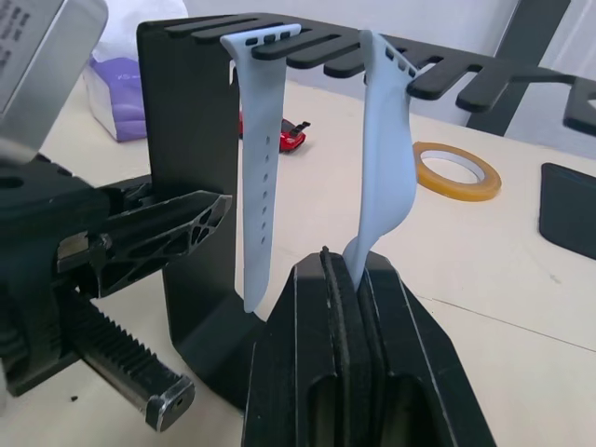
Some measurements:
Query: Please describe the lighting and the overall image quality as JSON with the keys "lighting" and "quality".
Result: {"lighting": "bright indoor light", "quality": "slightly soft and grainy"}
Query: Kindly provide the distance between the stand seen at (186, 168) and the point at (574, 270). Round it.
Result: ~34 centimetres.
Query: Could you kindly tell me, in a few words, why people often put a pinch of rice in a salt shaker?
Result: To absorb moisture and prevent clumping
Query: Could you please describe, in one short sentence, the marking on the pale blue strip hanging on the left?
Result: It has a row of small holes running along its length.
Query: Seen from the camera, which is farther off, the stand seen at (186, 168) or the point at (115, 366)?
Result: The stand seen at (186, 168).
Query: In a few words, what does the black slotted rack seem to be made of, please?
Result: Black-coated metal or plastic
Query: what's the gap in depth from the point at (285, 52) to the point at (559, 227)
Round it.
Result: ~27 centimetres.
